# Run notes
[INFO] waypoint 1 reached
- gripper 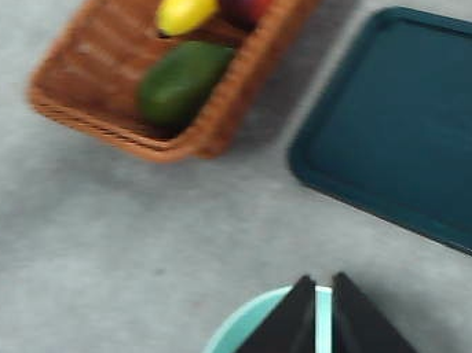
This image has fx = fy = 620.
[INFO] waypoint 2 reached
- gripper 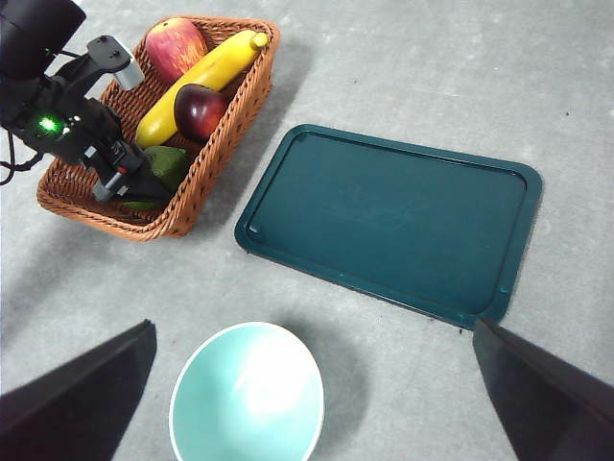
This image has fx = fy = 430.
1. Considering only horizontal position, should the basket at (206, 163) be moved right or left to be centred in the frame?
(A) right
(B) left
(A) right
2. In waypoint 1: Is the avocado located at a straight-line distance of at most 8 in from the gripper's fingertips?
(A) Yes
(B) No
(B) No
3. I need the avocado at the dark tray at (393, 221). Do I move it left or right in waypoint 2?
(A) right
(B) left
(A) right
